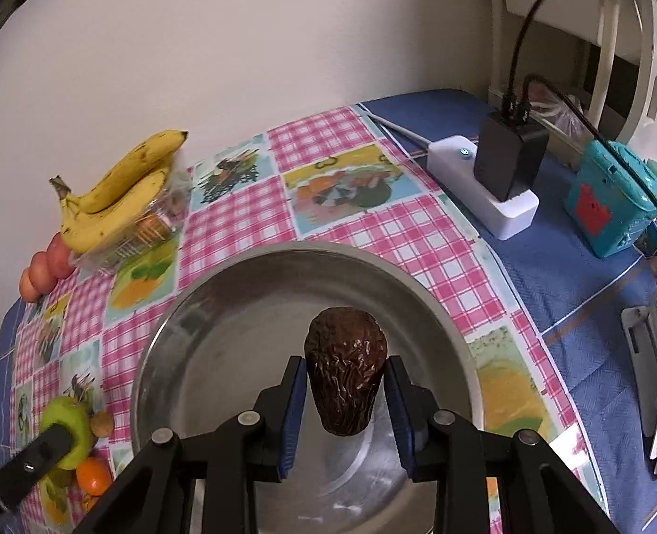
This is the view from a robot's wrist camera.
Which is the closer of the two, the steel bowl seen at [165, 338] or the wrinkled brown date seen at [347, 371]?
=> The wrinkled brown date is the nearer one.
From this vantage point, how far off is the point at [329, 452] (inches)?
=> Looks like 6.1 in.
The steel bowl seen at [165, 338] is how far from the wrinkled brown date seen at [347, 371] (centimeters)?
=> ~16.2 cm
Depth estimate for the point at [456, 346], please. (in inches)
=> Close to 5.6 in.
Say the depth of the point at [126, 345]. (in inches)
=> Around 9.1 in.
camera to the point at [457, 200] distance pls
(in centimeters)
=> Depth: 24.4 cm.
